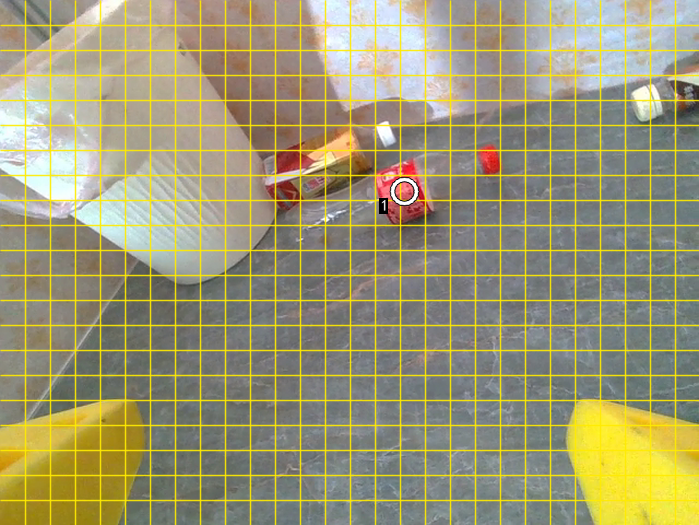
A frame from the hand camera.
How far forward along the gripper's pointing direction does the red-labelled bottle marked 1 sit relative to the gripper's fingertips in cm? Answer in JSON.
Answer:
{"answer_cm": 35.9}
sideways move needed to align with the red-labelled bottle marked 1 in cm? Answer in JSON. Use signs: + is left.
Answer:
{"left_cm": -5.2}
